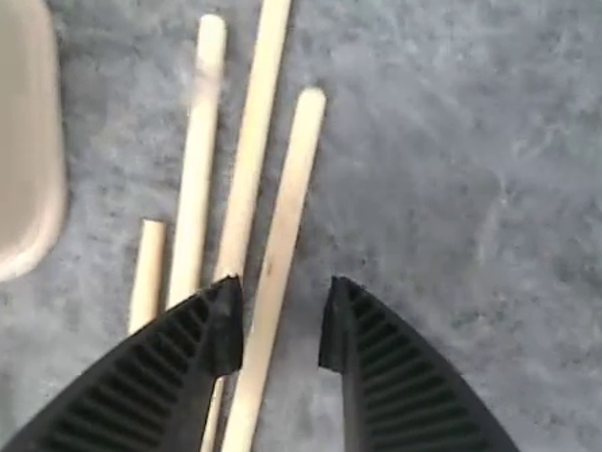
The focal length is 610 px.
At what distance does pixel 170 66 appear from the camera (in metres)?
0.14

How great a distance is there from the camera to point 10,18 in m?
0.13

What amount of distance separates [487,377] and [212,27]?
0.10 m

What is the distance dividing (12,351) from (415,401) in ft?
0.32

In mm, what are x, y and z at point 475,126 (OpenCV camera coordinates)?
(37, -21, 128)

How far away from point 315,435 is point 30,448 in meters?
0.07

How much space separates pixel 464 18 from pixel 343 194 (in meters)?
0.04

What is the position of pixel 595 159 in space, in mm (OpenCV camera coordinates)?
(60, -13, 124)

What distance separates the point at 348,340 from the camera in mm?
108

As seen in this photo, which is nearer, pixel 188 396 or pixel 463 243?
pixel 188 396

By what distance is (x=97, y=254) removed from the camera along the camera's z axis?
5.47 inches

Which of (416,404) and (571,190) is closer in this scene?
(416,404)

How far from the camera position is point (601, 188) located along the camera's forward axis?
12.4 cm

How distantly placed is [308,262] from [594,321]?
5.9cm

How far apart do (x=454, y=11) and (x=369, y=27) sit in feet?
0.06

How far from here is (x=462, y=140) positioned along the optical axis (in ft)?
0.42

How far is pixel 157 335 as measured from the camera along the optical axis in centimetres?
10.8

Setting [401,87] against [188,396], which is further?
[401,87]

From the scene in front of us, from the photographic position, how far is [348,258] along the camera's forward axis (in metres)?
0.13

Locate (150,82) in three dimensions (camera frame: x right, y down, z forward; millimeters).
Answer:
(-34, -33, 138)

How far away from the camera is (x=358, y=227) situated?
0.13 meters
